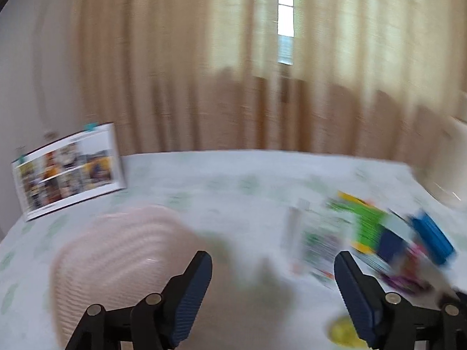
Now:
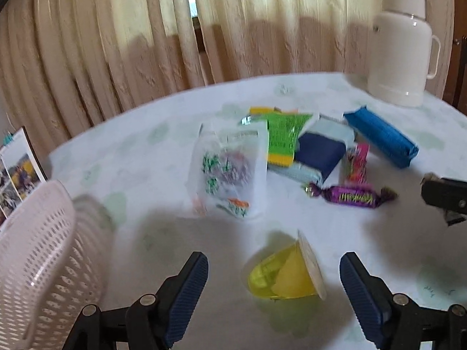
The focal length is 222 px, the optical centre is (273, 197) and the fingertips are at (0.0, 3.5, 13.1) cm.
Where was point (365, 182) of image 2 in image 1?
[414, 276]
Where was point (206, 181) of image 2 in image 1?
[305, 252]
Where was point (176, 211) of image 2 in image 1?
[274, 268]
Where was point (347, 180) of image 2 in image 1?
[403, 271]
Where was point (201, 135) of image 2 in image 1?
[304, 211]
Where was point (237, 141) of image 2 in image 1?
[333, 225]
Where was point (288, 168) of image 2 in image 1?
[366, 255]
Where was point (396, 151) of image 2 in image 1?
[440, 253]
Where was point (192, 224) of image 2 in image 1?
[288, 283]
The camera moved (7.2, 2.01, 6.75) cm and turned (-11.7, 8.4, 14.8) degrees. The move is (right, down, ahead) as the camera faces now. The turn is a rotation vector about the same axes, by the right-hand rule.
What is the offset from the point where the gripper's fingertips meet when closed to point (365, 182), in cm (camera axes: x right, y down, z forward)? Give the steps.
Same point in image 1: (414, 276)
Lens distortion: too large to triangulate
Depth ≈ 19.3 cm
Right of the camera ≈ 8.5 cm
Down from the camera ≈ -1.4 cm
Offset = (right, down, depth) - fingertips = (8.5, -1.4, 19.3) - (0.0, 3.5, 13.1) = (8.5, -4.9, 6.2) cm
Between the fingers? no
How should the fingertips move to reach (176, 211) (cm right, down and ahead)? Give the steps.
Same point in image 1: (274, 268)
Lens distortion: too large to triangulate
Depth ≈ 19.9 cm
Right of the camera ≈ -9.3 cm
Down from the camera ≈ 1.4 cm
Offset = (right, down, depth) - fingertips = (-9.3, 1.4, 19.9) - (0.0, 3.5, 13.1) = (-9.3, -2.1, 6.8) cm
Between the fingers? no
